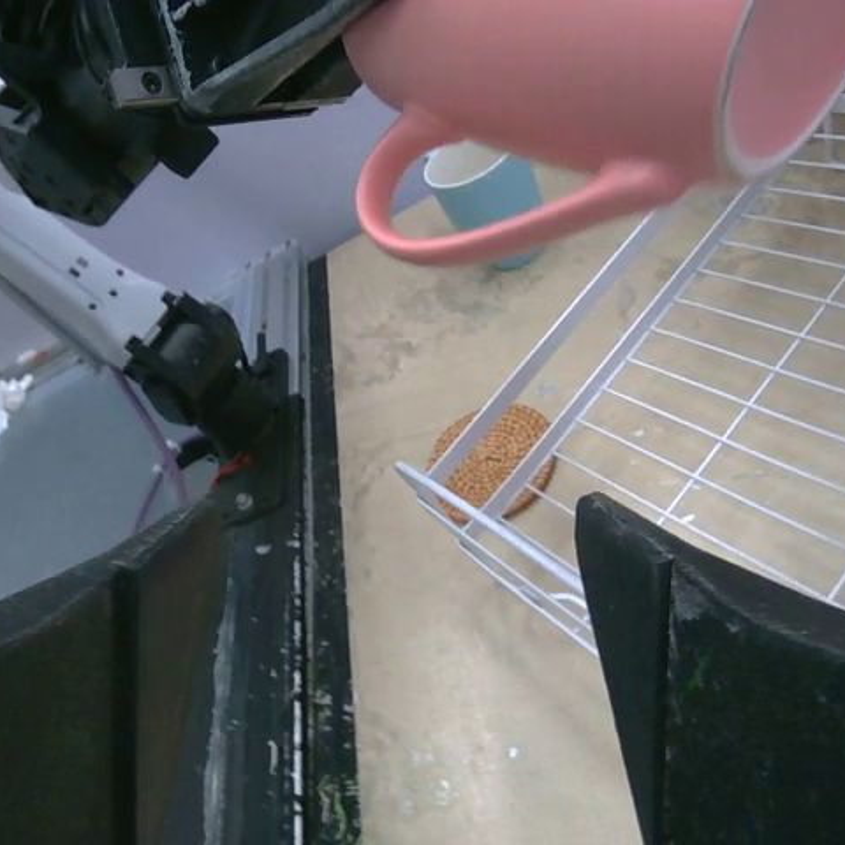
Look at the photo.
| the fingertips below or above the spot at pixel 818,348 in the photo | below |
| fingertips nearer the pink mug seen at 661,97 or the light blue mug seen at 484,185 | the pink mug |
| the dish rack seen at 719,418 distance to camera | 16.9 inches |
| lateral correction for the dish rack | right |
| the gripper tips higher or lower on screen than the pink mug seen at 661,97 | lower |
